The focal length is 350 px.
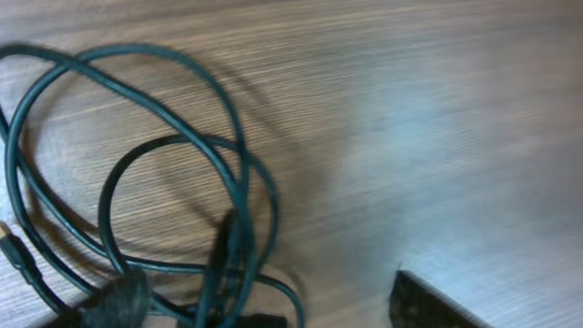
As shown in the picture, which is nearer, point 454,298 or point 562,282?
point 454,298

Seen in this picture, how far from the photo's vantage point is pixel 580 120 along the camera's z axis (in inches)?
13.54

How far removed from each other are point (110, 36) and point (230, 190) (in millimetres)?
119

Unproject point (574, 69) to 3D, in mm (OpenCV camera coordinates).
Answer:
(263, -88, 334)

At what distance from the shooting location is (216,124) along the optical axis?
0.750 ft

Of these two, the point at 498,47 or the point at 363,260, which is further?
the point at 498,47

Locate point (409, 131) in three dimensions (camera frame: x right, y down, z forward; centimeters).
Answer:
(9.2, -2.5, 28.0)

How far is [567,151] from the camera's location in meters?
0.343

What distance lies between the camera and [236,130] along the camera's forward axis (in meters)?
0.232

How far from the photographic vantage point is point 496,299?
1.089ft

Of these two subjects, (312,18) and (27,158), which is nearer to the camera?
(27,158)

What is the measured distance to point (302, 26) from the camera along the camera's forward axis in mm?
241

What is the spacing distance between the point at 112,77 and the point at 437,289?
301mm

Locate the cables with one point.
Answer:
[144, 183]

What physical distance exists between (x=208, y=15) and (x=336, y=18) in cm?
9.0

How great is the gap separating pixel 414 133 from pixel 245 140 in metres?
0.137

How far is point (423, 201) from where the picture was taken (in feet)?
0.956

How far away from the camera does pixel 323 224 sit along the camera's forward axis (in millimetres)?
262
